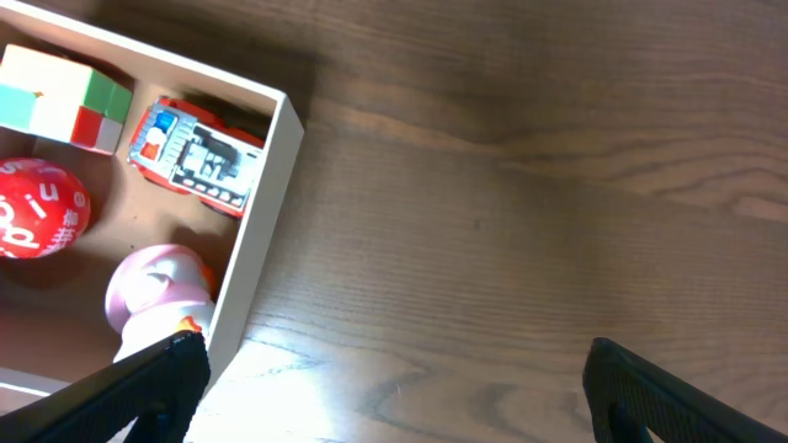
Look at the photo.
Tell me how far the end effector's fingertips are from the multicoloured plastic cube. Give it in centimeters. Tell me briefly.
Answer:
Roughly 27.0 cm.
